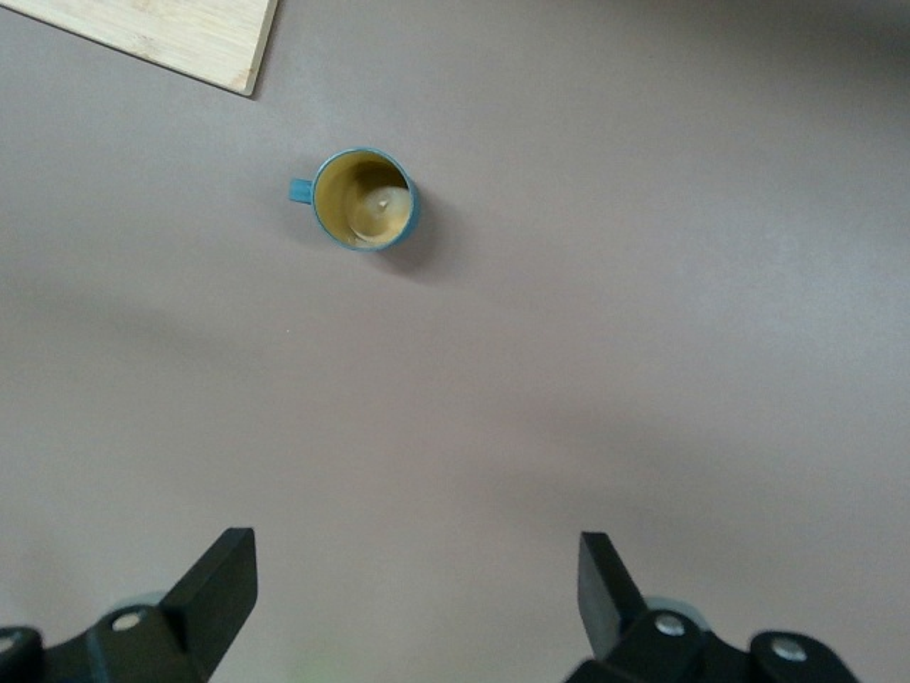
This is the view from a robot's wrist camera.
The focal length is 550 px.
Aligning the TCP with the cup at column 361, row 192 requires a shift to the left.
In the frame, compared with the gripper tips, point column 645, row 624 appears lower.
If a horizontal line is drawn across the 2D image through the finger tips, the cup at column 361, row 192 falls above it.
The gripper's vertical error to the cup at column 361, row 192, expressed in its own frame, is 16 cm up.
